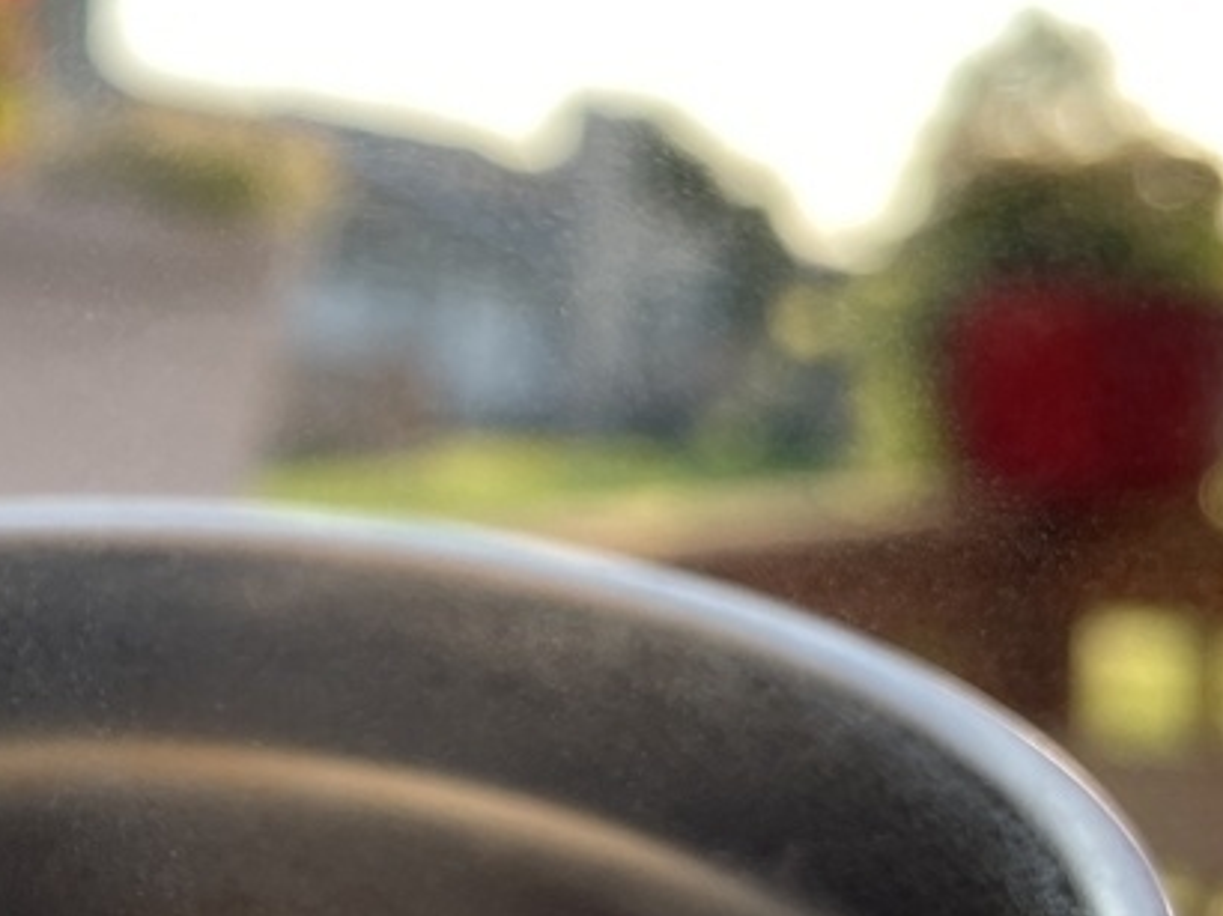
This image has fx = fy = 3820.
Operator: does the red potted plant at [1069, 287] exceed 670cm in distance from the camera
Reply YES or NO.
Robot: NO
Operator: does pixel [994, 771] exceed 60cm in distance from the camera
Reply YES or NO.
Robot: YES
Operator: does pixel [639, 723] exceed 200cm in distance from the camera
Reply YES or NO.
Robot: NO
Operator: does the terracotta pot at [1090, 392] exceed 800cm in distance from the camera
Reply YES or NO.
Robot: NO
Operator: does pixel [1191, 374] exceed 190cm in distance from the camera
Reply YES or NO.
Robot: YES
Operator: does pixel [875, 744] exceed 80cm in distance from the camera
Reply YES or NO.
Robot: YES
